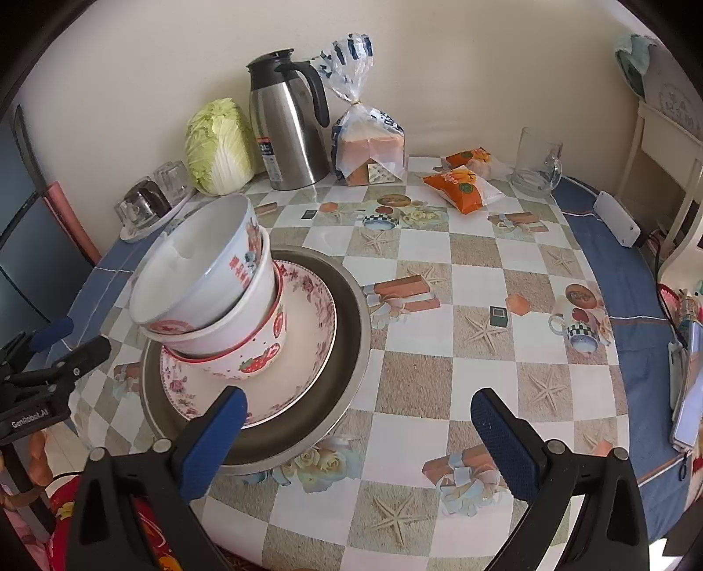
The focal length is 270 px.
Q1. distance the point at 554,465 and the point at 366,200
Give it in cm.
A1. ~42.3 centimetres

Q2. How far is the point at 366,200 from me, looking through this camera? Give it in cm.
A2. 41.2 centimetres.

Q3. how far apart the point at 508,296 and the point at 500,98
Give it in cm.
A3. I get 42.4 centimetres.

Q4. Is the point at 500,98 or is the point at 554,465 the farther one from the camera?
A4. The point at 500,98 is further.

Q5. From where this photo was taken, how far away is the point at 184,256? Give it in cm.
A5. Maybe 18.2 centimetres.

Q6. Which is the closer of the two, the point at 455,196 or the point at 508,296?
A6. The point at 508,296, it seems.

